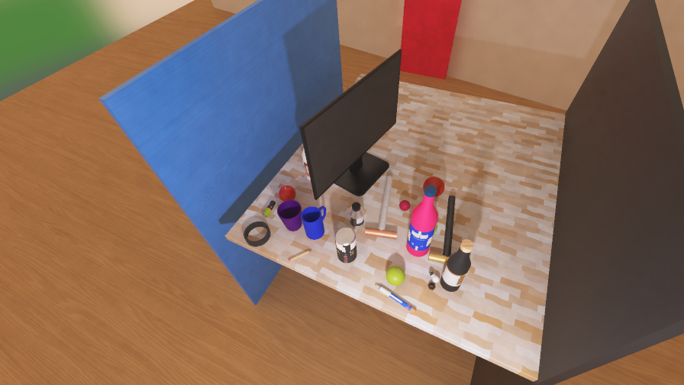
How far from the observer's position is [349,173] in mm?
1298

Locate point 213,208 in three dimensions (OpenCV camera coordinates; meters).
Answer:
(-0.507, 0.065, 1.246)

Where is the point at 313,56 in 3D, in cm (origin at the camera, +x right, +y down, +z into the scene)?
(-14.1, -66.6, 155.2)

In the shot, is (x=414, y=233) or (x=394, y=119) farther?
(x=394, y=119)

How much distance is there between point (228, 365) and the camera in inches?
64.02

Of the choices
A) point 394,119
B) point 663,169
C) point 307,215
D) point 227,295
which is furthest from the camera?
point 227,295

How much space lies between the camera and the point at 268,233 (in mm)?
1118

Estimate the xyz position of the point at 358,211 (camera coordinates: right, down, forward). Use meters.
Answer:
(0.056, 0.066, 1.072)

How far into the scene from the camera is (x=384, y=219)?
1.12m

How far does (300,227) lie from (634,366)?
1.74 m

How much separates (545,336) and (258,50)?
1314 millimetres

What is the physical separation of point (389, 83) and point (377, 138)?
0.22 metres

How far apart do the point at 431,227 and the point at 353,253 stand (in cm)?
26.1

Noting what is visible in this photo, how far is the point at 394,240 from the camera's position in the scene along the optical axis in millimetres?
1095

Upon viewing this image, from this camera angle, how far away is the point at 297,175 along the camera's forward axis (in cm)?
132.5

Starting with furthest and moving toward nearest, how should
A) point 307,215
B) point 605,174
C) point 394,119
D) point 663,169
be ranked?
point 394,119, point 307,215, point 605,174, point 663,169

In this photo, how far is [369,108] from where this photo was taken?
1.13 meters

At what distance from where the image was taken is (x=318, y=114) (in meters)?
0.91

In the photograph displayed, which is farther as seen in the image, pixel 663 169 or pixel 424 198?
pixel 424 198

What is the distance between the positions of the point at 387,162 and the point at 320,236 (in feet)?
1.45

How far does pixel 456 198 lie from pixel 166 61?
105.1 cm

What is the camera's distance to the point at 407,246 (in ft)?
3.47
